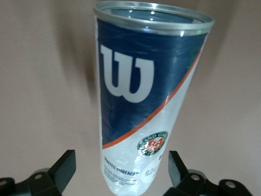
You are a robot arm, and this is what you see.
I can touch the can near column 143, row 98 with my fingertips by moving 1.8 cm right, 6.9 cm up and 6.0 cm back.
